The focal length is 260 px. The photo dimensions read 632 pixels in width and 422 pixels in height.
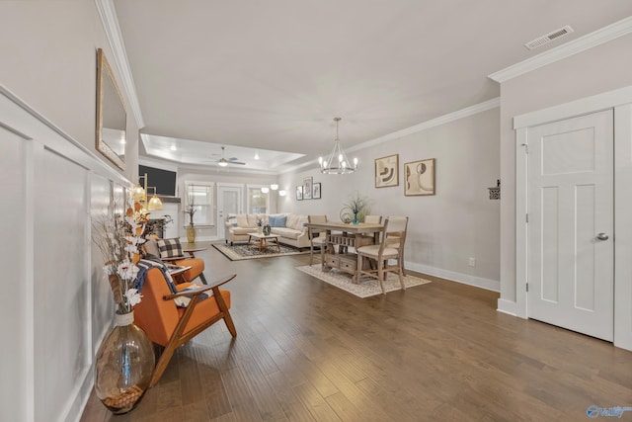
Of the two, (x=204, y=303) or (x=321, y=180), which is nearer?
(x=204, y=303)

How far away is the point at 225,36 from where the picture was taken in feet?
7.47

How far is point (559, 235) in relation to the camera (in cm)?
257

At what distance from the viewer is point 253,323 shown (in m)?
2.68

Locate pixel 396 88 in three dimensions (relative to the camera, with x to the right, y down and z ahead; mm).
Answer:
(1011, -1539, 3256)

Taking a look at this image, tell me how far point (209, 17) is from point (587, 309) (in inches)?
164

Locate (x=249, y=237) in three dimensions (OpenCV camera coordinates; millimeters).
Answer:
(-2086, 834, 8109)

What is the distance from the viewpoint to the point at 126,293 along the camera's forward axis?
1463 mm

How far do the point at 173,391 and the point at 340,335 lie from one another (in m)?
1.37

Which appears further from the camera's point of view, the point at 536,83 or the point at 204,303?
the point at 536,83

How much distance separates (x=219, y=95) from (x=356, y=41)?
6.50ft

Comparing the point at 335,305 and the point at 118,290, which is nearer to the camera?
the point at 118,290

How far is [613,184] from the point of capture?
2260mm

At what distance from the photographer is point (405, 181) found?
5020 millimetres

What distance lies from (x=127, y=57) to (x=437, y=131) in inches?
172

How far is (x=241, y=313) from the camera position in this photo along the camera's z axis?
9.61 ft

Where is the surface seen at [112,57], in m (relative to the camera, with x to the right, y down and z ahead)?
(-1.82, -1.36, 2.31)

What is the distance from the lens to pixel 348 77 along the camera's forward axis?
297 centimetres

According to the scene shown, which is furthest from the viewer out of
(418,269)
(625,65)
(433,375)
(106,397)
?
(418,269)

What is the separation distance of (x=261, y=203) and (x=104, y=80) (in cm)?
861

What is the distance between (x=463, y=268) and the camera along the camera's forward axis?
4094 millimetres

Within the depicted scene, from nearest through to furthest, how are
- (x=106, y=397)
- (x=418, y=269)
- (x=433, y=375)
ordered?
(x=106, y=397) → (x=433, y=375) → (x=418, y=269)

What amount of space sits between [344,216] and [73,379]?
18.2 ft
